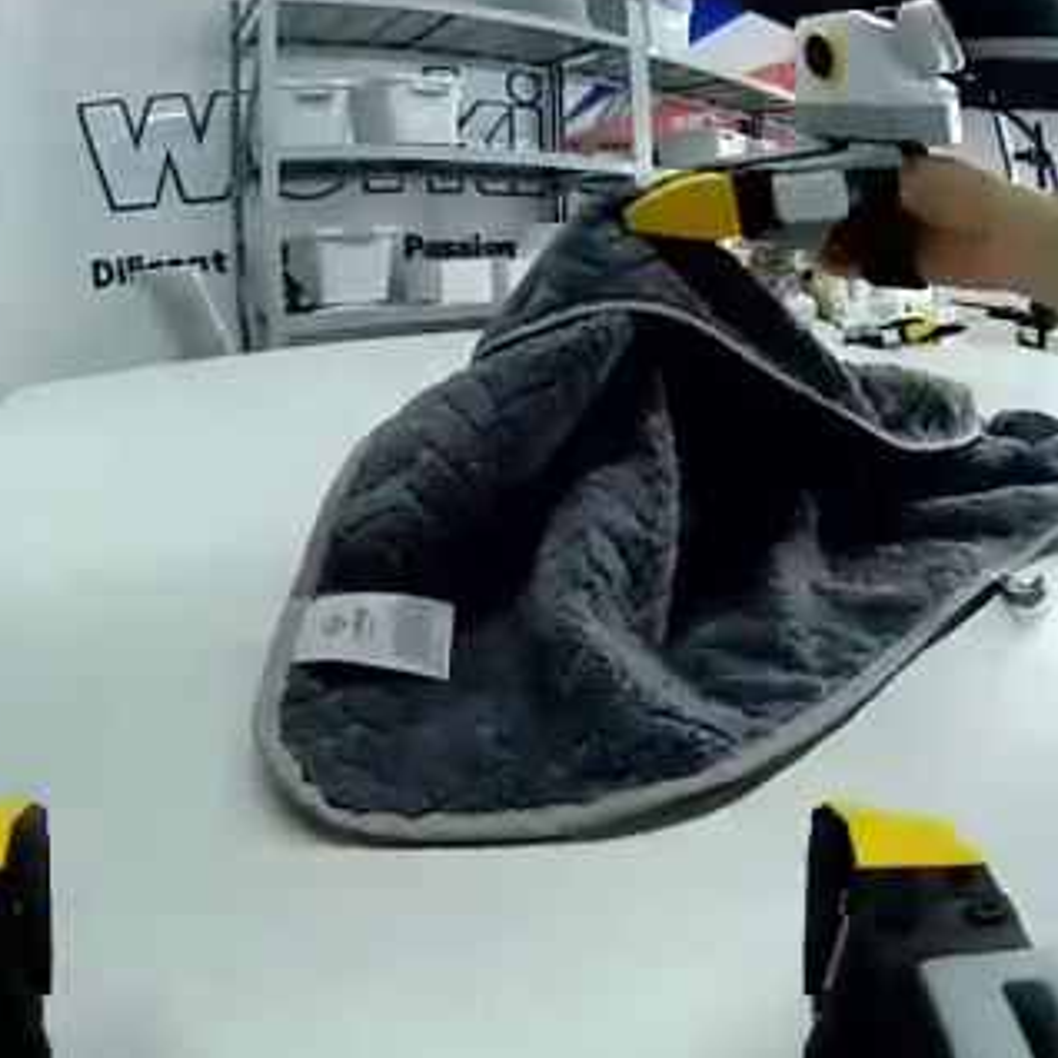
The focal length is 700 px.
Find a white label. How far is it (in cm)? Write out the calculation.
Location: (380, 637)
Edge pixels: (301, 622), (450, 641)
Apparent span = sqrt((450 - 301)**2 + (641 - 622)**2) = 150 px
Actual span ~ 4.7 cm
Depth = focal length * actual span / apparent span = 700 * 4.7 / 150 = 21.9 cm
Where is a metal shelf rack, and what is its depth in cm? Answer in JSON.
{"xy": [410, 158], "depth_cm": 208.4}
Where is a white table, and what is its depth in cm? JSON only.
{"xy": [78, 590], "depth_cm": 30.2}
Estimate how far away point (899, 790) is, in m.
0.163
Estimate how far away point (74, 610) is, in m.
0.285
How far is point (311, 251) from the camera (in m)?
2.320
